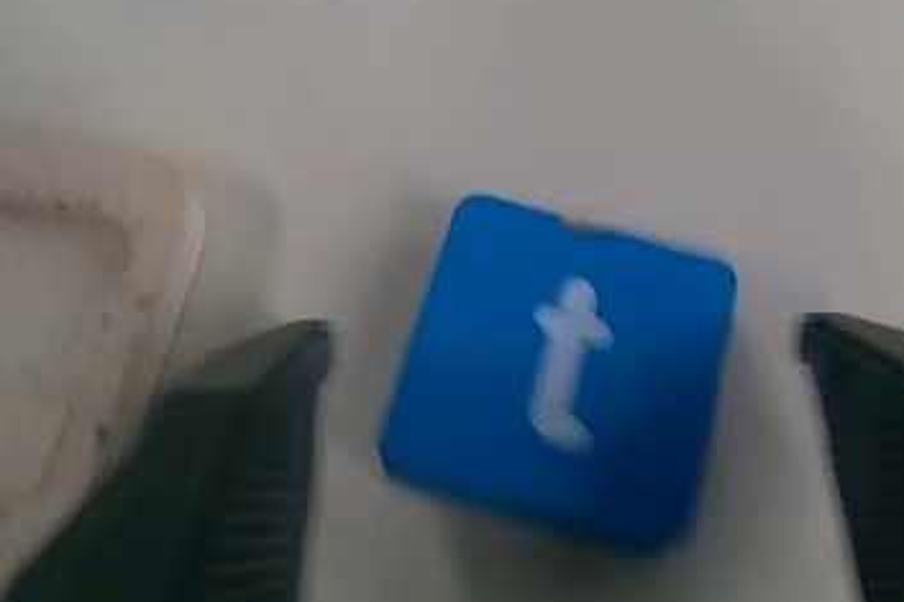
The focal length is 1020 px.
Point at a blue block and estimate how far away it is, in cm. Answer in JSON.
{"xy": [564, 375], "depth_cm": 10.0}
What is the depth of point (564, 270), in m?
0.104
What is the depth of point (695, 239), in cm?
12.0
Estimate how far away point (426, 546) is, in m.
0.106
